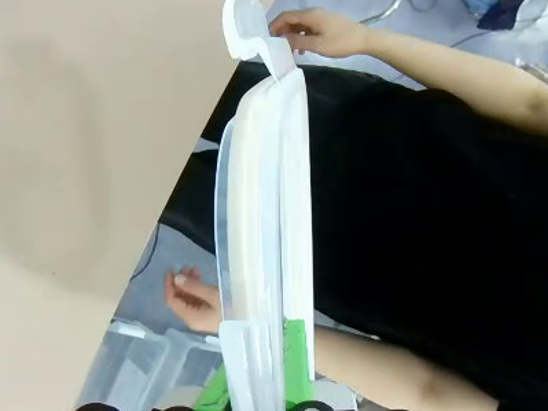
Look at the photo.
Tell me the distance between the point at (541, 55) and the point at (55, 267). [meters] Around 3.585 meters, point to point.
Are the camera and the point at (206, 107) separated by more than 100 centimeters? no
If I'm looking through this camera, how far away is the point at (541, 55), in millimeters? Around 3129 millimeters.
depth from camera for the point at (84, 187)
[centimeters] Roughly 50.8 centimeters from the viewpoint.
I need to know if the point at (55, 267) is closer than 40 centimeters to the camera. no
